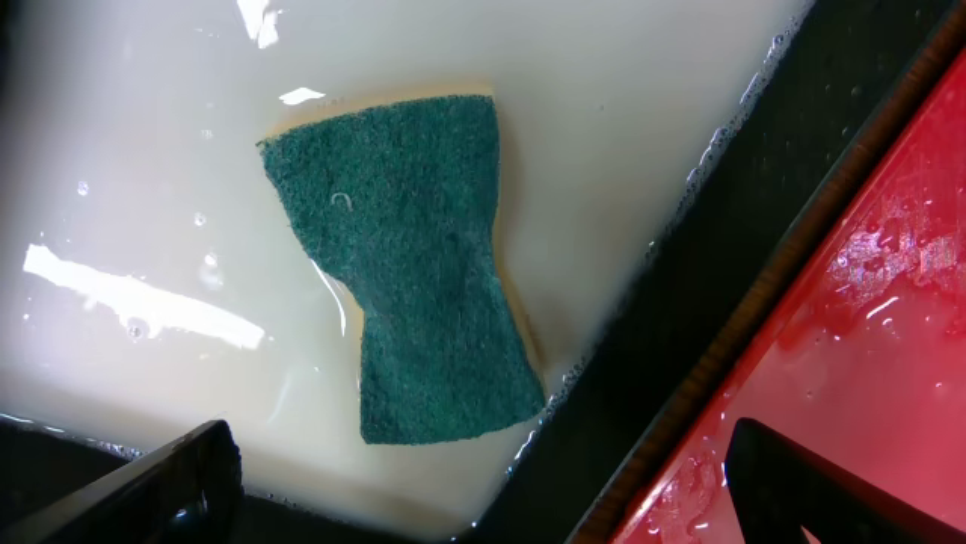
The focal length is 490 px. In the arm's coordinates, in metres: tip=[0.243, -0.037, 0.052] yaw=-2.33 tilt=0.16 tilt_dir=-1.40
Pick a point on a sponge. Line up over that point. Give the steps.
Sponge: at (384, 173)
Going straight down, the gripper lands at: (464, 338)
Gap right in the picture ≈ -0.021 m
Gap up in the picture ≈ 0.047 m
Picture right, in the arm's axes = (cos(yaw), sin(yaw)) = (cos(-2.33), sin(-2.33)) = (-0.688, -0.725)
Picture up, in the arm's axes = (-sin(yaw), cos(yaw)) = (0.725, -0.688)
Move = gap right · picture right + gap up · picture up = -0.021 · (-0.688, -0.725) + 0.047 · (0.725, -0.688) = (0.049, -0.017) m
Goal = tip + move = (0.243, -0.037) + (0.049, -0.017) = (0.292, -0.054) m
Distance to move = √(0.049² + (-0.017)²) = 0.052 m
Already lined up (within 0.02 m)? 0.052 ≥ 0.02, so no
